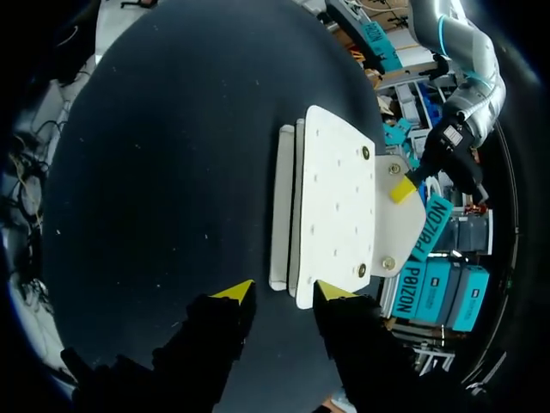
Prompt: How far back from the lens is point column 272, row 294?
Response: about 19.9 centimeters

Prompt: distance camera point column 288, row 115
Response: about 21.4 centimeters

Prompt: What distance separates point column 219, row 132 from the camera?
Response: about 15.3 centimeters

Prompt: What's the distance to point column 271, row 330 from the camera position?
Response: about 19.7 centimeters

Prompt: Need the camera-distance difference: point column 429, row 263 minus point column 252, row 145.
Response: about 55.0 centimeters

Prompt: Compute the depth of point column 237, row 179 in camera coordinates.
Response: about 16.9 centimeters

